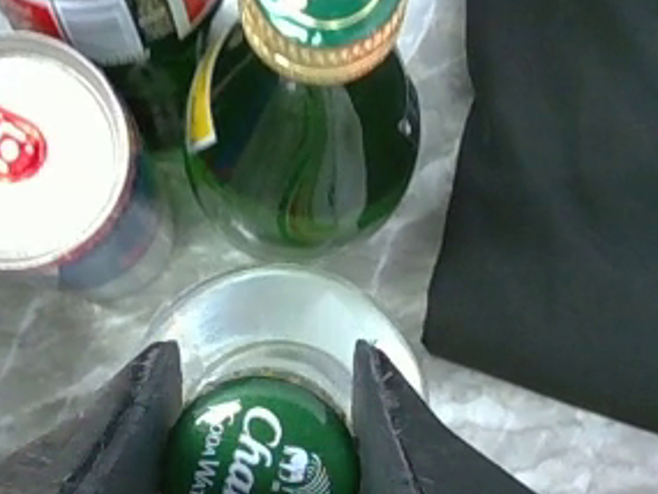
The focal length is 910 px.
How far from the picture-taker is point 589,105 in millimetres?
317

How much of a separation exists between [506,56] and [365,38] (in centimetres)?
18.8

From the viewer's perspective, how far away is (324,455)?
12.2cm

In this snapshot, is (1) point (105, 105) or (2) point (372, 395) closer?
(2) point (372, 395)

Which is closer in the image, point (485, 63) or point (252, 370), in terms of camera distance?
point (252, 370)

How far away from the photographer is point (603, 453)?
32.9cm

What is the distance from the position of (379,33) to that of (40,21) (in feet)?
0.281

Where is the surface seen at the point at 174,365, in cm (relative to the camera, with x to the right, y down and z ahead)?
(-2.4, 1.9, 14.1)

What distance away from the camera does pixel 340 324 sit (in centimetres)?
17.0

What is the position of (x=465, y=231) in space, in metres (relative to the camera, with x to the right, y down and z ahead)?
(0.046, -0.005, 0.310)

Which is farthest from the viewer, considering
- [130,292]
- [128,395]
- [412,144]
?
[130,292]

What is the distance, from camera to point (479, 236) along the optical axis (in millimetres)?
309

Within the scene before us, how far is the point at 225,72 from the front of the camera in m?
0.203

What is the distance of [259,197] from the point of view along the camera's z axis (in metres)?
0.226

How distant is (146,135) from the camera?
0.276m

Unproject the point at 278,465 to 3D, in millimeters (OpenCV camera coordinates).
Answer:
(-7, 29, 121)

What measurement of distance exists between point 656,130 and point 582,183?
0.105ft

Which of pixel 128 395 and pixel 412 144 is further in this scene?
pixel 412 144

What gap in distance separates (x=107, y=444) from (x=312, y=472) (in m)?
0.031

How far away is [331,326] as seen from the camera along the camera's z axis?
16.8cm

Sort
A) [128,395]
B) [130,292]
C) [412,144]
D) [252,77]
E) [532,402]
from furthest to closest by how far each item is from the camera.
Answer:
[532,402] → [130,292] → [412,144] → [252,77] → [128,395]

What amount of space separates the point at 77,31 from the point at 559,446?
225 mm

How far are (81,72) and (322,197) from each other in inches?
2.58
